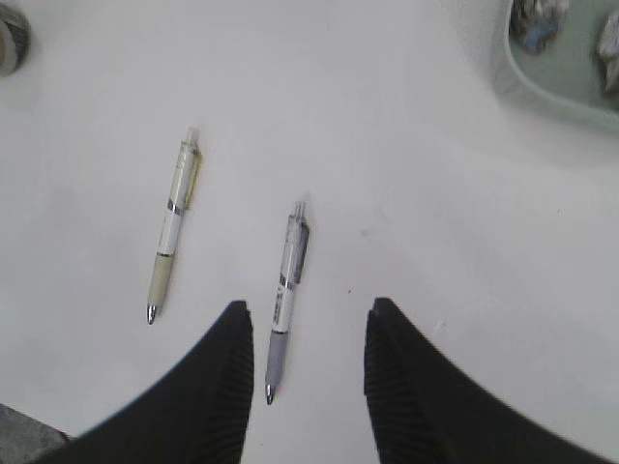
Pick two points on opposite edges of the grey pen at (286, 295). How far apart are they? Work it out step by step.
Physical size: about 14.8 cm
Opposite edges: (269, 404), (302, 202)
Apparent size = sqrt((302 - 269)^2 + (404 - 202)^2) = 205 px
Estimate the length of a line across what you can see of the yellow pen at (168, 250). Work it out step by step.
Physical size: about 14.6 cm
Opposite edges: (153, 321), (195, 131)
Apparent size = sqrt((195 - 153)^2 + (321 - 131)^2) = 195 px
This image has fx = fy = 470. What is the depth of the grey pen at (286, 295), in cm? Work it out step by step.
Depth = focal length * physical size / apparent size = 470 * 14.8 / 205 = 33.9 cm
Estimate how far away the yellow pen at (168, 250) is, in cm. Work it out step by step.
Depth = focal length * physical size / apparent size = 470 * 14.6 / 195 = 35.2 cm
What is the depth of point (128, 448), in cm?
6.3
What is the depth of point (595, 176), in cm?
30.7
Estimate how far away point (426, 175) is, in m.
0.324
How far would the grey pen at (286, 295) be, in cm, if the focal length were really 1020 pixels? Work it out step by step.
Depth = focal length * physical size / apparent size = 1020 * 14.8 / 205 = 73.6 cm
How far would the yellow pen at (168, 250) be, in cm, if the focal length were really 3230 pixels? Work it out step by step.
Depth = focal length * physical size / apparent size = 3230 * 14.6 / 195 = 241.8 cm
